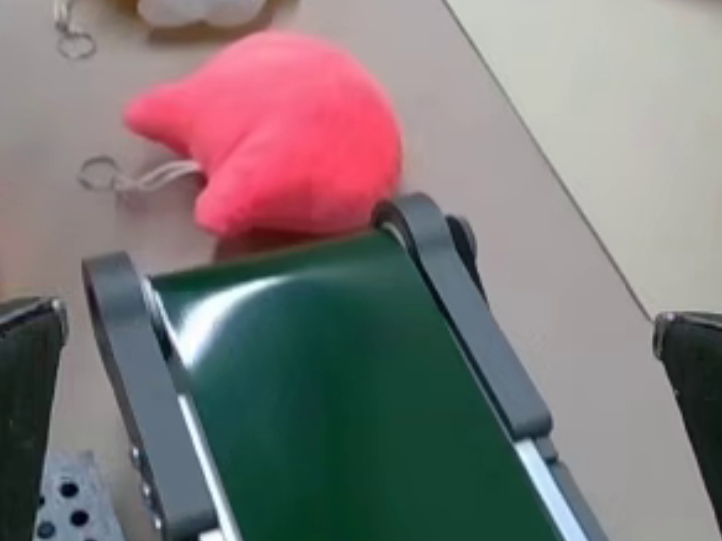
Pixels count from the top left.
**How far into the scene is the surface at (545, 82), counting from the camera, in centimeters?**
Somewhere near 46.4 cm.

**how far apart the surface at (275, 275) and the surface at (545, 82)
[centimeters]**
22.3 cm

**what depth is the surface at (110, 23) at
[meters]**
That's 0.435 m.

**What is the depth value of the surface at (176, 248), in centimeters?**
About 36.0 cm from the camera.

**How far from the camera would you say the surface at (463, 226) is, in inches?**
The depth is 12.6 in.

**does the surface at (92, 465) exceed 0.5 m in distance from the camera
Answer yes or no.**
no

